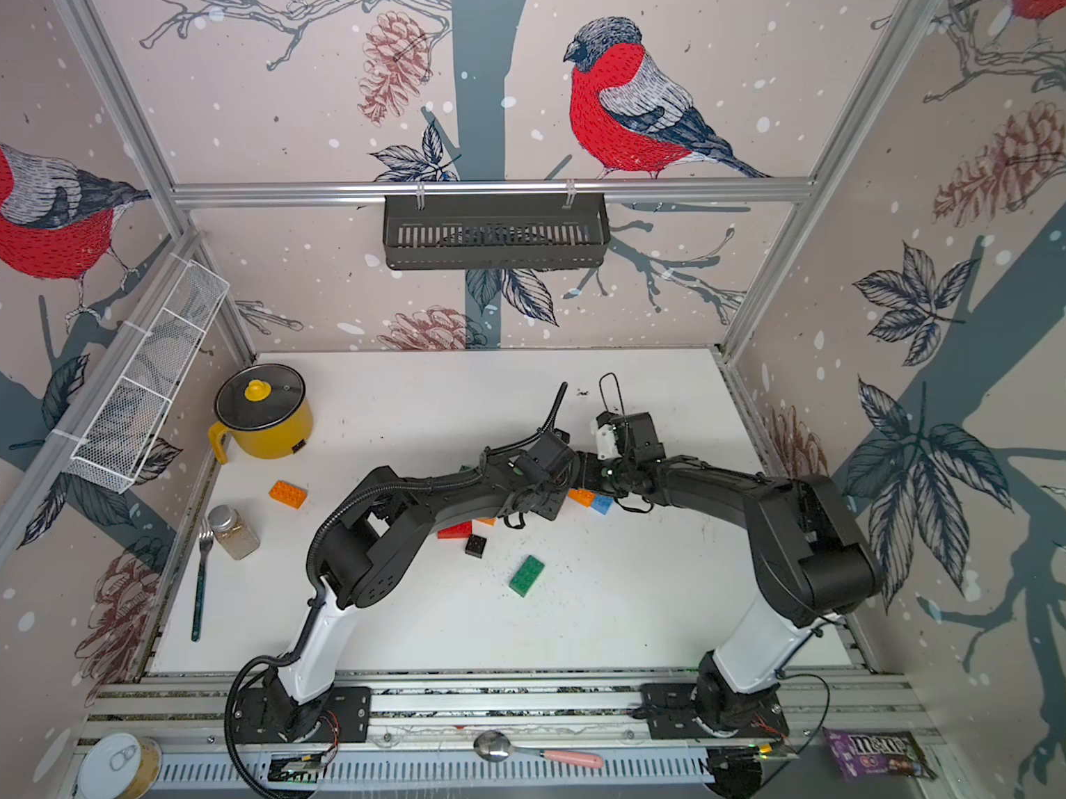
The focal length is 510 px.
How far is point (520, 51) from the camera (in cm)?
80.0
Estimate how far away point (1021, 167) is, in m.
0.57
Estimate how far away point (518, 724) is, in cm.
74.3
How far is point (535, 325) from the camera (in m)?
1.23
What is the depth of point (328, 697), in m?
0.67
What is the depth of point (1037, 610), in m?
0.58
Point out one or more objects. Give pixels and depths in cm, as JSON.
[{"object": "green lego brick", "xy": [523, 578], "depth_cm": 86.7}, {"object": "small glass spice jar", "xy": [229, 526], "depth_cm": 83.5}, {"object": "white wire mesh shelf", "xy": [154, 361], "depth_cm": 90.2}, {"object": "spoon with pink handle", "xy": [492, 747], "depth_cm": 73.4}, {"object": "purple candy packet", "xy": [855, 754], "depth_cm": 69.7}, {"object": "orange lego brick", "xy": [287, 494], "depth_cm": 97.2}]
